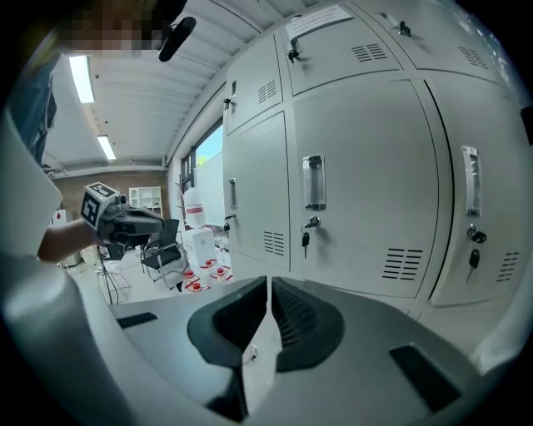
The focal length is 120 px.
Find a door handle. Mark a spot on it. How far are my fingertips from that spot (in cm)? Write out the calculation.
Where the fingertips would meet: at (260, 272), depth ≈ 10.7 cm
Door handle: at (313, 181), depth ≈ 25.6 cm
Forward = object depth - fingertip depth = 25.6 - 10.7 = 14.9 cm
Right of the fingertips ≈ 10.4 cm
Down from the fingertips ≈ -12.1 cm
Distance = √(forward² + right² + down²) = √(14.9² + 10.4² + (-12.1)²) = 21.8 cm
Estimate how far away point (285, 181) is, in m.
0.303
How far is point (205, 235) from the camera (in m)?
1.490
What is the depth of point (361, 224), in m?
0.205
